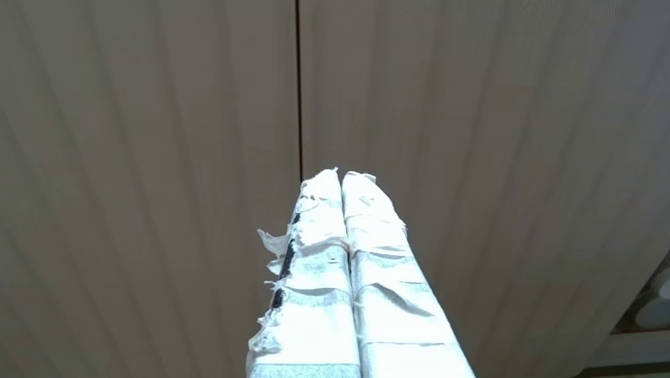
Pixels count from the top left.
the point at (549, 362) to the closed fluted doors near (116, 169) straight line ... 65.5 cm.
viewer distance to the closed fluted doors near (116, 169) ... 42.3 cm.
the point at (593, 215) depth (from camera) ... 53.5 cm.
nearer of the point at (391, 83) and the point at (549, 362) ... The point at (391, 83).
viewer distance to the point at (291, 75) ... 38.7 cm.
